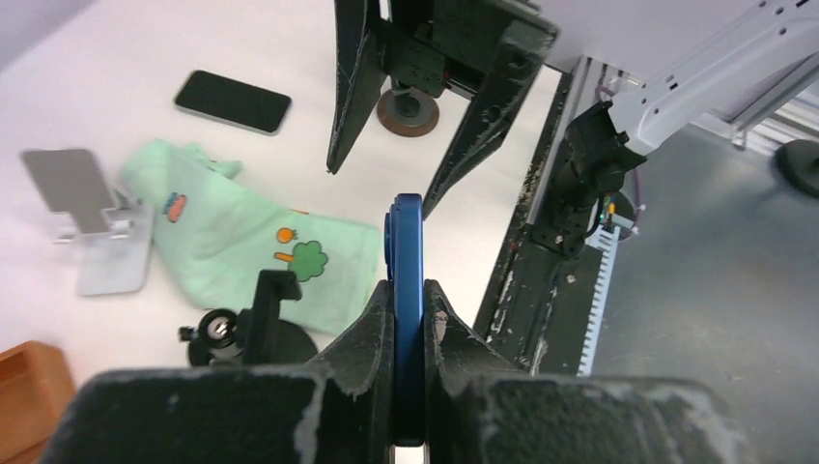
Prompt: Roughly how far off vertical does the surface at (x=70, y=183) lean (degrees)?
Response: 31 degrees

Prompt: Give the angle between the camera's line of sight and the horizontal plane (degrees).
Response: 63 degrees

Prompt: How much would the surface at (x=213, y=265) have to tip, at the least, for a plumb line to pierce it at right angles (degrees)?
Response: 26 degrees

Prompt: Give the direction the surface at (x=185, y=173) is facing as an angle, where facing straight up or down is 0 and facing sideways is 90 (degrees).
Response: 37 degrees

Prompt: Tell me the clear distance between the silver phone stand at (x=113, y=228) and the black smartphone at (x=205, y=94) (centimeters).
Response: 15.0 cm

